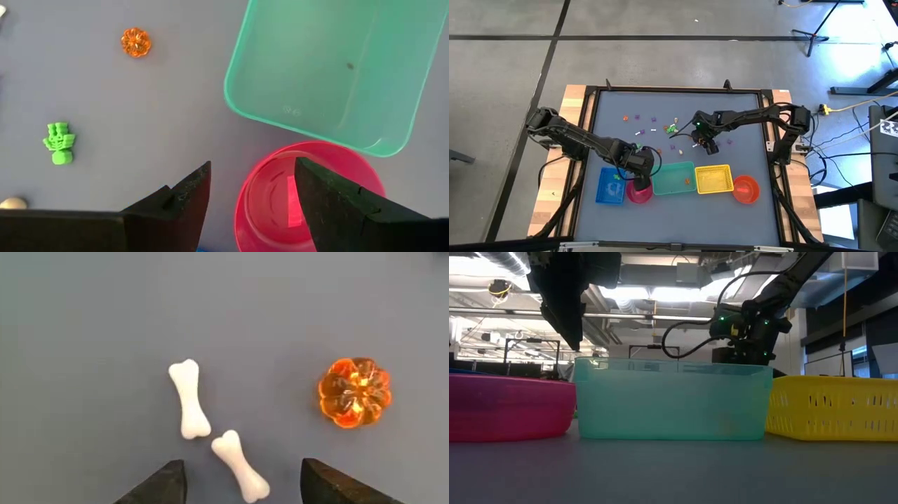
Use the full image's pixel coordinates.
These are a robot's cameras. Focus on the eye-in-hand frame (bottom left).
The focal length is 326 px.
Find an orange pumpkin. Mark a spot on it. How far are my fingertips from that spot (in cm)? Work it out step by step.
Where the fingertips would meet: pixel (239, 479), depth ≈ 10.9 cm
Orange pumpkin: pixel (354, 392), depth ≈ 10.6 cm
Ahead = object depth - fingertip depth = 10.6 - 10.9 = -0.3 cm
Right of the fingertips ≈ 3.8 cm
Down from the fingertips ≈ -2.9 cm
Straight-line distance = √(ahead² + right² + down²) = √((-0.3)² + 3.8² + (-2.9)²) = 4.8 cm
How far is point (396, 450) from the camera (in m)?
0.116
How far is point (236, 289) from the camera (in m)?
0.108
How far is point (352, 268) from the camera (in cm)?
11.1
